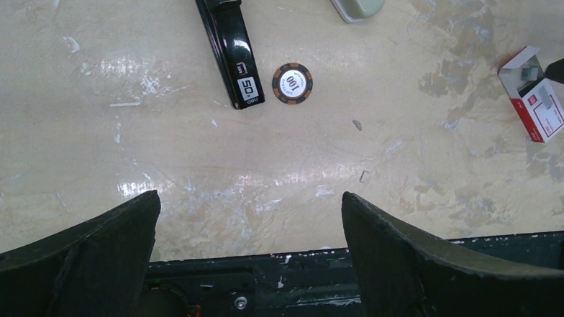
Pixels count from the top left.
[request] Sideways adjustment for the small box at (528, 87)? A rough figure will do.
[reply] right 12 inches
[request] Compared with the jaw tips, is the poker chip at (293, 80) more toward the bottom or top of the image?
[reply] top
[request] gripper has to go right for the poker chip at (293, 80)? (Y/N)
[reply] Y
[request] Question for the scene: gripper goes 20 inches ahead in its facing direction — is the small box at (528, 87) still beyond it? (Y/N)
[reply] N
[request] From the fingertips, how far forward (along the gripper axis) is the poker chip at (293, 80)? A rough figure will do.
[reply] approx. 7 inches
